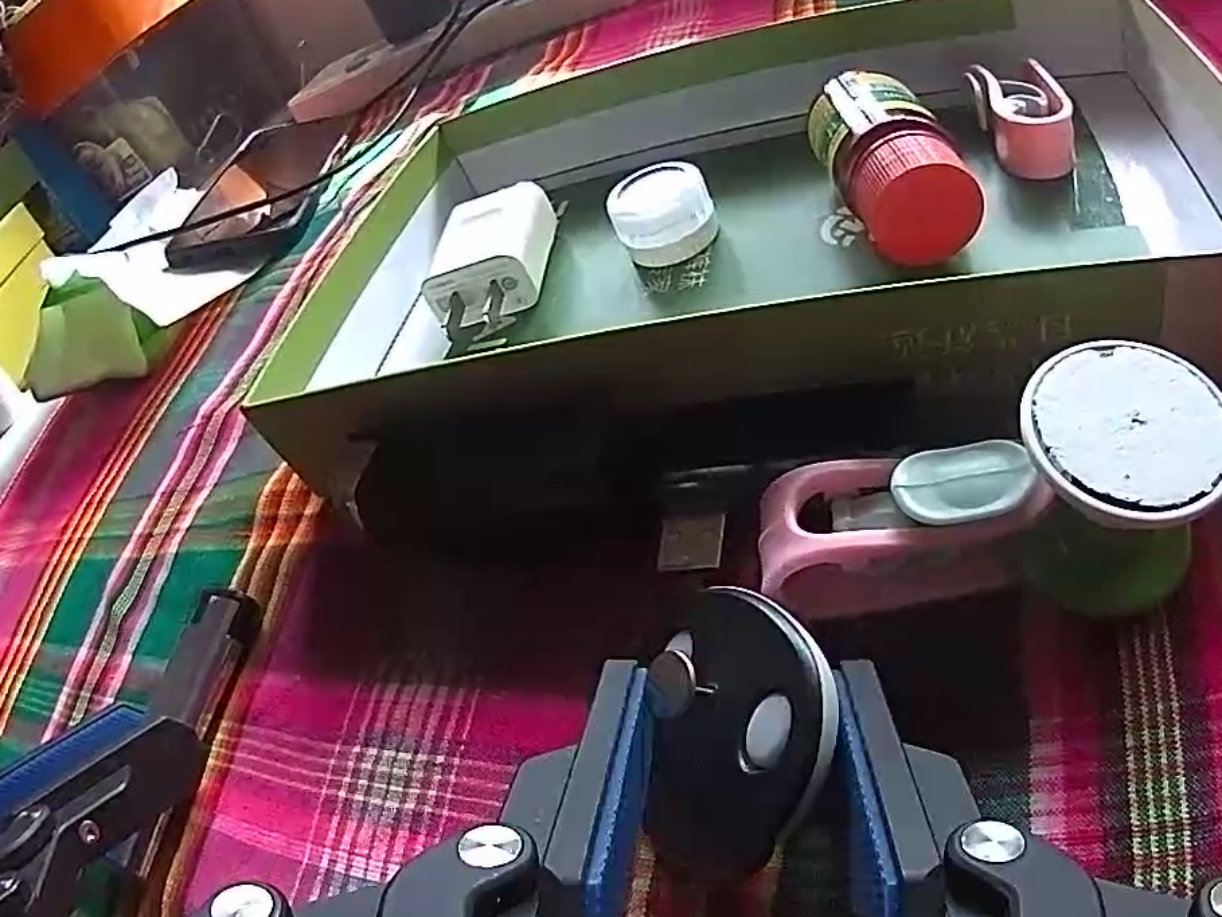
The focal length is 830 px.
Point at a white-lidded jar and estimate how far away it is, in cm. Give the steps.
Pixel: (662, 218)
Opposite edges: (616, 234), (710, 197)
Apparent size = √((710 - 616)² + (234 - 197)²) = 101 px
Physical size ≈ 2.7 cm
Depth = focal length × physical size / apparent size = 830 × 2.7 / 101 = 22.2 cm
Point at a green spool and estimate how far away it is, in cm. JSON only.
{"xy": [1119, 480], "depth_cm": 10.4}
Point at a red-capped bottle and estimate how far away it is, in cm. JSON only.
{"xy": [904, 171], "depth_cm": 16.9}
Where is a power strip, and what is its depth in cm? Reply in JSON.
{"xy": [488, 30], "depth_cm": 43.8}
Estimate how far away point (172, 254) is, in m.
0.32
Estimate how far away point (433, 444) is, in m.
0.16
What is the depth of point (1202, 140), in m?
0.17
